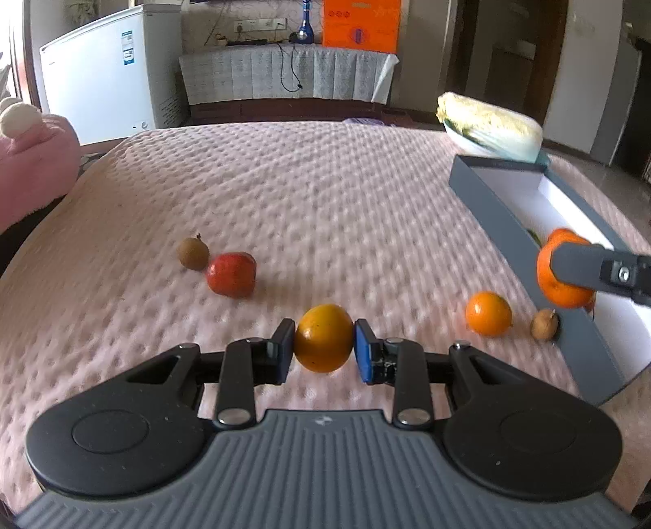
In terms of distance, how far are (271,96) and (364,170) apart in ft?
4.80

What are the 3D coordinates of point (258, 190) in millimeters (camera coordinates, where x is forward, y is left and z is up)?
(314, 70, 69)

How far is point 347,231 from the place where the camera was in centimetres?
27.3

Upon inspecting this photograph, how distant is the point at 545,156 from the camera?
40.8 centimetres

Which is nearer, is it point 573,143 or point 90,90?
point 90,90

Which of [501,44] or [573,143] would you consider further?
[501,44]

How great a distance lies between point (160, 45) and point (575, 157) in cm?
348.6

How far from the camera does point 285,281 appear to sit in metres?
0.22

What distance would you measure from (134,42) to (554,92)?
2.96 m

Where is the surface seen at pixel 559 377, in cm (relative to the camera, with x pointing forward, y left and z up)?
(16.2, -17.4, -9.1)

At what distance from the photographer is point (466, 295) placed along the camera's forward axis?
220 mm

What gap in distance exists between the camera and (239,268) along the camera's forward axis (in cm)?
19.6

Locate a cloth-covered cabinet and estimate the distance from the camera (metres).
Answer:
(285, 71), 1.437 metres

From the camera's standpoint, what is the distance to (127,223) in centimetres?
26.3

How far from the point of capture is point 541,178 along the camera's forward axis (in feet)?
1.17

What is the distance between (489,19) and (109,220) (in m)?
3.73

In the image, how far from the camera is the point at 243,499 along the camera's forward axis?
3.7cm

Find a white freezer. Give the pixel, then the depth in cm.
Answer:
[106,69], 109.5 cm

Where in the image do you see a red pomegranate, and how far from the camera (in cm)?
(231, 275), 19.3 cm

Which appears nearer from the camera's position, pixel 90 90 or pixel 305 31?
pixel 90 90

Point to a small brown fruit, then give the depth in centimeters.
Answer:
(544, 324), 17.6 centimeters
